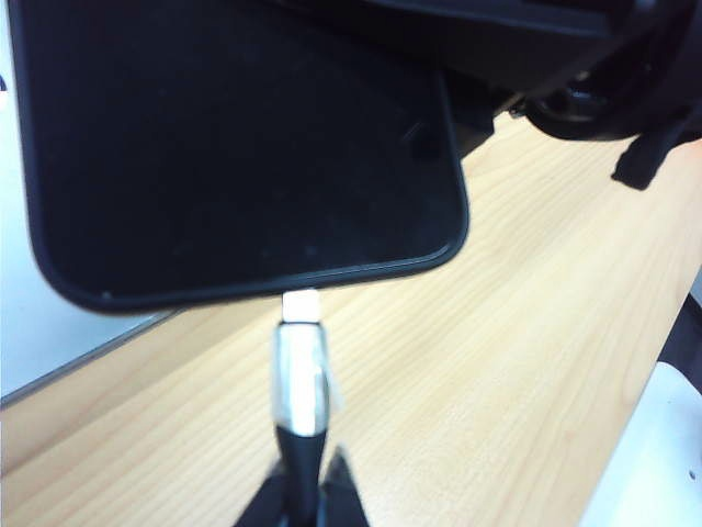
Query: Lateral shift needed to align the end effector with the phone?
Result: 0.015 m left.
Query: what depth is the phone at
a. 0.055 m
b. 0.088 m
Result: b
